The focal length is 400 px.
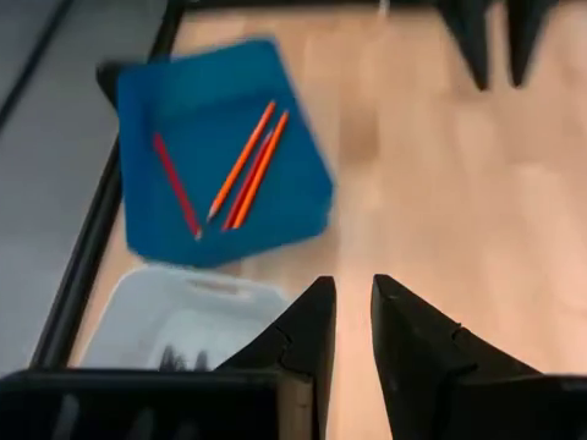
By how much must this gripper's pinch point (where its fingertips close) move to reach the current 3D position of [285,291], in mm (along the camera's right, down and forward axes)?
(-24, 47, 264)

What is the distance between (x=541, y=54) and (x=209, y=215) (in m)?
0.47

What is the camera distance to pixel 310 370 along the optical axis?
58 millimetres

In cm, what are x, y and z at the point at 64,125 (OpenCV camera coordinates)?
(-99.0, -41.0, 177.3)

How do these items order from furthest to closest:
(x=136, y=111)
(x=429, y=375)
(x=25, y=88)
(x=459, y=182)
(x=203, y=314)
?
(x=25, y=88), (x=136, y=111), (x=459, y=182), (x=203, y=314), (x=429, y=375)

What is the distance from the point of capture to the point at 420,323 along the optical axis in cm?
7.4

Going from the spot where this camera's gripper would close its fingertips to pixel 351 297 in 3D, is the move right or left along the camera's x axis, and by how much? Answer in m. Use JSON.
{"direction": "right", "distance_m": 0.037}

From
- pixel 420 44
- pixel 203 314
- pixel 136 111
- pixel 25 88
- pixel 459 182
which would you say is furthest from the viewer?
pixel 25 88

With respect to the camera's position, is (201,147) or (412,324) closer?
(412,324)

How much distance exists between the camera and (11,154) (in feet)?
5.60

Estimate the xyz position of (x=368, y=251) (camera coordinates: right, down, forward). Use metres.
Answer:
(0.074, 0.031, 0.384)

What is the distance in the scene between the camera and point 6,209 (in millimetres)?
1558

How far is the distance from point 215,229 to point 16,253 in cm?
137.2

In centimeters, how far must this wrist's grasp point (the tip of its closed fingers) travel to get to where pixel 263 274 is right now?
28.2

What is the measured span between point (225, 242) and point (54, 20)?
8.115 feet

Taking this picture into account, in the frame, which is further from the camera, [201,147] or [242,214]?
[201,147]

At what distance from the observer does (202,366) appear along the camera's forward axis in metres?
0.34

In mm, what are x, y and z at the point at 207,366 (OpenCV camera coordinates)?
(-74, 126, 344)

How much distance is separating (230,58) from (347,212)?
23.7 cm

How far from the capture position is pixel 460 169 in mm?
422

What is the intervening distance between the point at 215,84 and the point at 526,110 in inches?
14.92

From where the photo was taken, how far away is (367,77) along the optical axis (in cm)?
51.2

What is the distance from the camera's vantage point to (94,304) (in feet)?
1.26

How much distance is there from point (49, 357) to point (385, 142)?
0.39 m

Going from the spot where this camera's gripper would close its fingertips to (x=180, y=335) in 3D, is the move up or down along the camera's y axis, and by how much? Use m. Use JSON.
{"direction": "down", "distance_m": 0.084}

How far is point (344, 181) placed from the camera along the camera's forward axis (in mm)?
431
